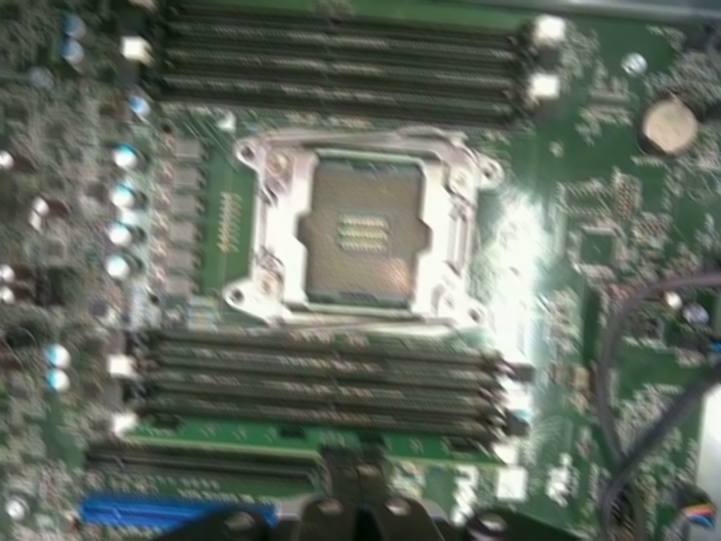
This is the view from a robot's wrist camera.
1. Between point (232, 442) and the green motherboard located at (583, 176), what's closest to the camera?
point (232, 442)
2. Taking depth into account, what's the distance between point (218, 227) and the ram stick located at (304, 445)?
8.9 centimetres
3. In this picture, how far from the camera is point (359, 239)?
21.4 centimetres
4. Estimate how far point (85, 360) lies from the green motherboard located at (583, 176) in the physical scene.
21.0 centimetres
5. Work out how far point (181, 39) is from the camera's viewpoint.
20.9 centimetres
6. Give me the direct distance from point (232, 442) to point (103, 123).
13.2 centimetres
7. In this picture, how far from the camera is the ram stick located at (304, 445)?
19.1 centimetres
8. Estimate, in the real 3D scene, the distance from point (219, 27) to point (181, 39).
1.5 centimetres
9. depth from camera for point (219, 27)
21.1 centimetres
